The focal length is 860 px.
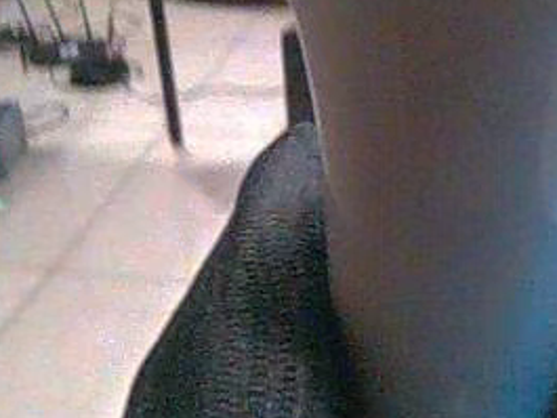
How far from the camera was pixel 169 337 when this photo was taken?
0.218 ft

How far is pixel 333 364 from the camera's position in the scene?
0.06m

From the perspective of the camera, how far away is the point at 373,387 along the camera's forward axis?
0.07 m

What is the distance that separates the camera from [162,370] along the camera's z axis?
6.4 cm

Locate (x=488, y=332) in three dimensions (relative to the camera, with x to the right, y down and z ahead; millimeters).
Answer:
(14, 8, 59)

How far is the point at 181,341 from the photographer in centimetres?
6.4

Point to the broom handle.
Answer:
(473, 5)

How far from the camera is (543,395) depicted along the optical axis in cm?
6.4

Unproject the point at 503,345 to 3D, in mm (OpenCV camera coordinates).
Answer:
(16, 9, 59)

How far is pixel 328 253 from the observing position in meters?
0.07

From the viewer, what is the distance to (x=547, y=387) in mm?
63
